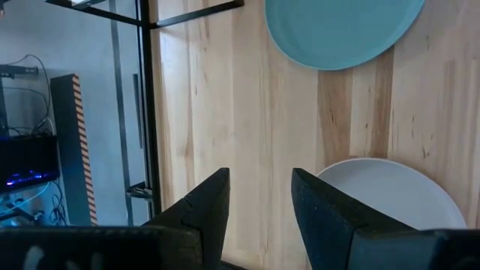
Question: What's the offset between my fingertips and the teal plate at pixel (331, 33), per axis of my own frame?
Answer: Right 0.105 m, up 0.075 m, forward 0.244 m

